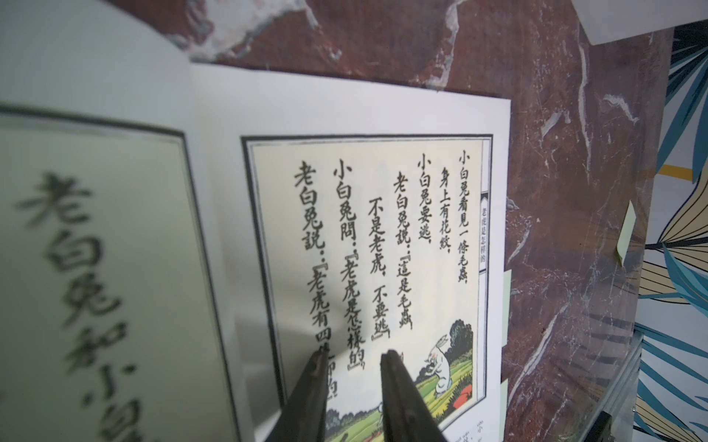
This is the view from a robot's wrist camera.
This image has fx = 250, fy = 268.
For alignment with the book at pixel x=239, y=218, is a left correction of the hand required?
Yes
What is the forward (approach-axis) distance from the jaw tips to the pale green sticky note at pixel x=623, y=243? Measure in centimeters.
Approx. 21.5 centimeters
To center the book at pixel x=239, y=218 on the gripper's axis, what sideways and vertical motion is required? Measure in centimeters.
3.5 centimeters to the left; 5.4 centimeters up
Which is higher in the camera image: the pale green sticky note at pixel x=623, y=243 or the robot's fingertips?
The pale green sticky note at pixel x=623, y=243
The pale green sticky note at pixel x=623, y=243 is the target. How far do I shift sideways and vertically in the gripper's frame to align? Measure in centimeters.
35.7 centimeters to the right; 8.5 centimeters down
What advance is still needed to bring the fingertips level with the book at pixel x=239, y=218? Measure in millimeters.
Approx. 6 millimeters
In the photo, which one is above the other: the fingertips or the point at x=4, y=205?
The point at x=4, y=205
